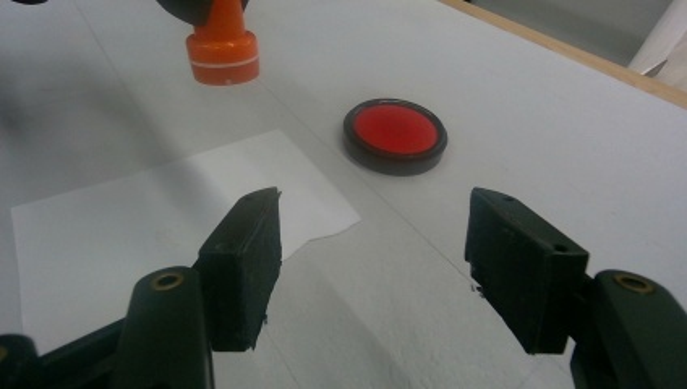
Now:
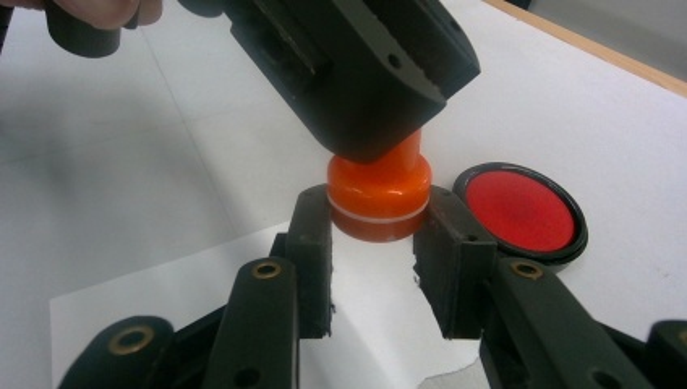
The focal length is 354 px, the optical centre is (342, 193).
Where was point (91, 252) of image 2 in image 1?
[44, 178]
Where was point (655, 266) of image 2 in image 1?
[500, 164]
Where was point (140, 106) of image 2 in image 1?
[83, 74]
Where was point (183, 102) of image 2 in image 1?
[123, 71]
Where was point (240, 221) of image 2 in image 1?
[171, 151]
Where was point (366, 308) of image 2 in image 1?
hidden
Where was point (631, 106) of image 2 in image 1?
[510, 59]
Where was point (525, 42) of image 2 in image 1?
[432, 15]
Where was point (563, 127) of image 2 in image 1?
[450, 76]
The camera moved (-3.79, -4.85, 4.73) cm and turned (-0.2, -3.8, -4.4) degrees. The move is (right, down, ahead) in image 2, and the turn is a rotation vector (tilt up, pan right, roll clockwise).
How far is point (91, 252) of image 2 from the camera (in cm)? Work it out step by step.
Same point in image 1: (44, 178)
Lens distortion: small
Corrected for the turn = (44, 178) rotated by (0.2, 3.8, 4.4) degrees = (84, 157)
Shift in y = 157 - 252 = -95 px
Pixels from centre = 157 - 193 = -36 px
Depth = (focal length * move down - pixels from centre * move ahead) / shift = (354 * (-4.85) - (-36) * 4.73) / (-95) = (-1716.9 - (-170.28)) / (-95) = -1546.62 / (-95) = 16.3 cm
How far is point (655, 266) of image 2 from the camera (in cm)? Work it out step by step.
Same point in image 1: (500, 164)
Lens distortion: small
Corrected for the turn = (500, 164) rotated by (0.2, 3.8, 4.4) degrees = (531, 175)
Shift in x = 531 - 655 = -124 px
Pixels from centre = 531 - 342 = 189 px
Depth = (focal length * move right - pixels from centre * move ahead) / shift = (354 * (-3.79) - 189 * 4.73) / (-124) = (-1341.66 - 893.97) / (-124) = -2235.63 / (-124) = 18.0 cm
